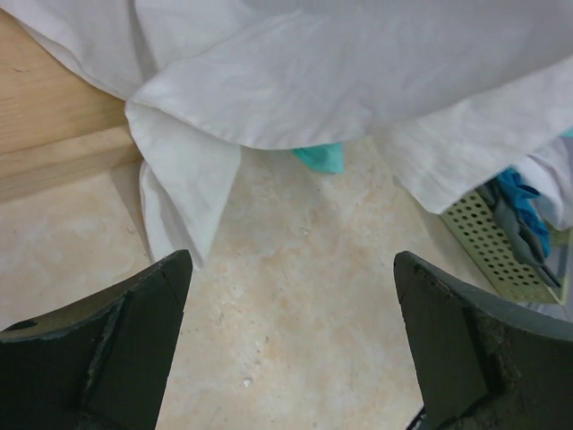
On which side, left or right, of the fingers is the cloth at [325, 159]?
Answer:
That's right.
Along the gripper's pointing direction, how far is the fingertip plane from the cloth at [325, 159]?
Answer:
Roughly 10.2 inches.
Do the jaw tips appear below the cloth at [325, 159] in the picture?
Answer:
Yes.
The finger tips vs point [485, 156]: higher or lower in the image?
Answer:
The finger tips are lower in the image.
